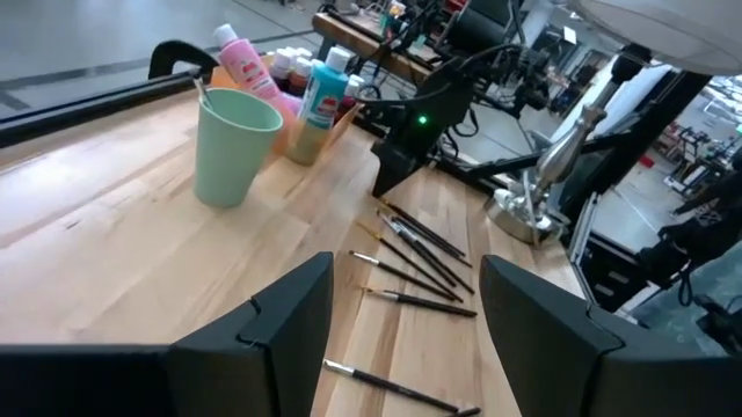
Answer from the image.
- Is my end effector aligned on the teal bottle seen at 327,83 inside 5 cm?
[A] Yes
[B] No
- [B] No
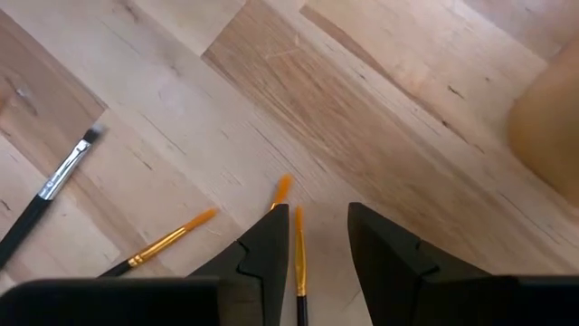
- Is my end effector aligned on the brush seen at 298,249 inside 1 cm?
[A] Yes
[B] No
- [B] No
